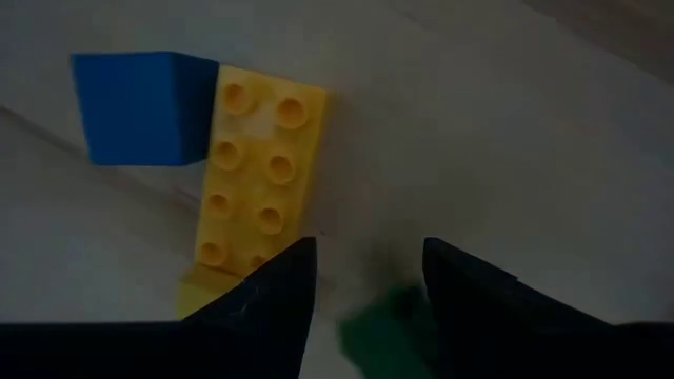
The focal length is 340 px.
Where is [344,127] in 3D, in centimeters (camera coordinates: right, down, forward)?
(0.1, -2.2, 11.7)

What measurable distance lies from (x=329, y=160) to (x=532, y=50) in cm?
7.2

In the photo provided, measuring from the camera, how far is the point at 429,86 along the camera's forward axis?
110mm

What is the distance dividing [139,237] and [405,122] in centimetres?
11.6

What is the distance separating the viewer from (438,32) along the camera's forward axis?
10.5cm

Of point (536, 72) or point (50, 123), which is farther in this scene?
point (50, 123)

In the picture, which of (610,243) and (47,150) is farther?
(47,150)

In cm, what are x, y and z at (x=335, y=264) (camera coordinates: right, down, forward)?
(-0.2, 2.8, 13.1)

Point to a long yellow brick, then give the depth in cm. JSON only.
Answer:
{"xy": [258, 179], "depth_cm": 10.4}

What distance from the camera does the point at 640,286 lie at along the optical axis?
11.7 centimetres

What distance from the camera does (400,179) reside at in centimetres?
11.9

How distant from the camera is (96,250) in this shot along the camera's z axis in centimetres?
14.5

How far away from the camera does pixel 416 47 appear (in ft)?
0.35

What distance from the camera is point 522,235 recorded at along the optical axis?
4.66 inches

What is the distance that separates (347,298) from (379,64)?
0.09 metres

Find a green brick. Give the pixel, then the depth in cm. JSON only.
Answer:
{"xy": [390, 320], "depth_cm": 12.7}

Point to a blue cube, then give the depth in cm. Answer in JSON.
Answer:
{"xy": [138, 105], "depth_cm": 9.3}

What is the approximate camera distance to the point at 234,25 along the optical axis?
4.45 inches

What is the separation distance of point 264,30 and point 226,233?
68 mm
